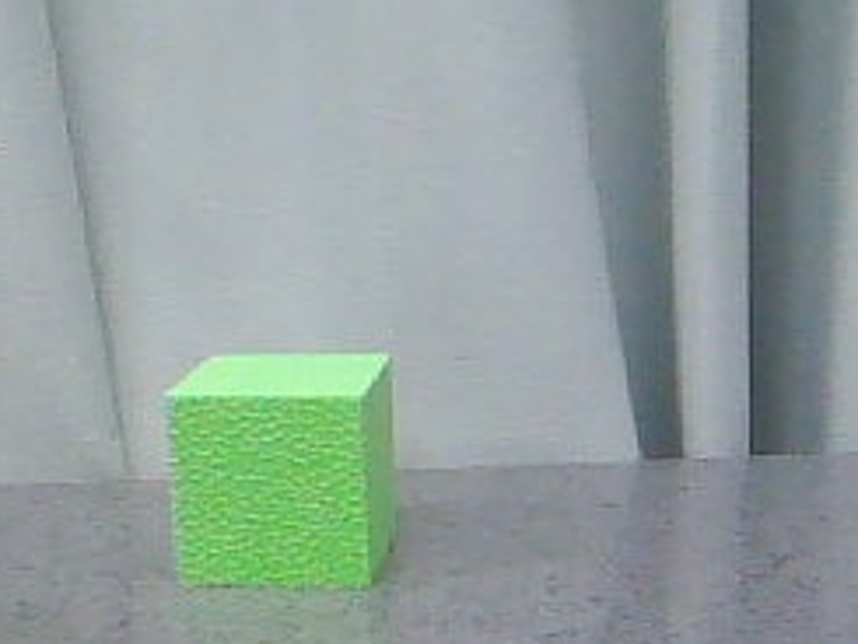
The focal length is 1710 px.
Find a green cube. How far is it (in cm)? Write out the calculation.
Pixel: (281, 435)
Endpoints: (281, 355), (281, 582)
Apparent span = 582 - 355 = 227 px
Actual span ≈ 7.3 cm
Distance = focal length * actual span / apparent span = 1710 * 7.3 / 227 = 55.0 cm
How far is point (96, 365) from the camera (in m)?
0.647
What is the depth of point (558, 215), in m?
0.638
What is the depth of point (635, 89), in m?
0.641
